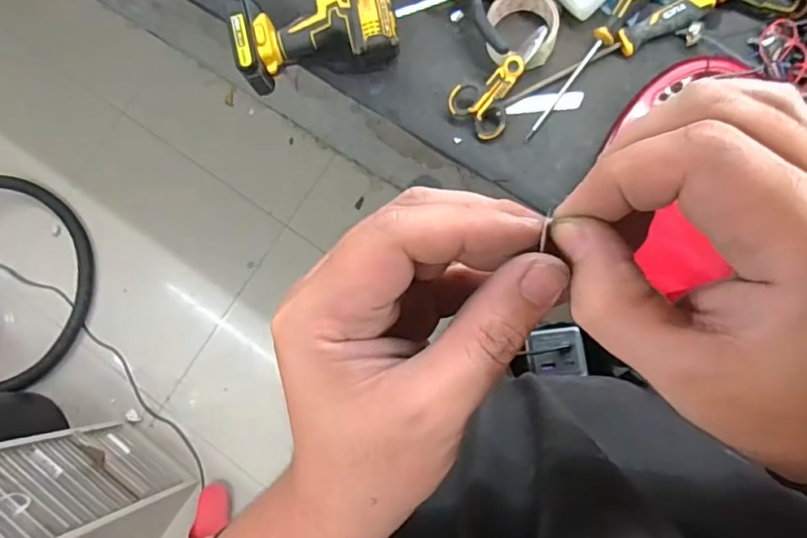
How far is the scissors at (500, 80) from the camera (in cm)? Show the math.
Opposite edges: (447, 106), (546, 36)
True span parallel to the image plane: about 15.0 cm
Apparent span = sqrt((546 - 447)^2 + (106 - 36)^2) = 121 px
Focal length: about 570 px
Depth = focal length * true span / apparent span = 570 * 15.0 / 121 = 70.7 cm
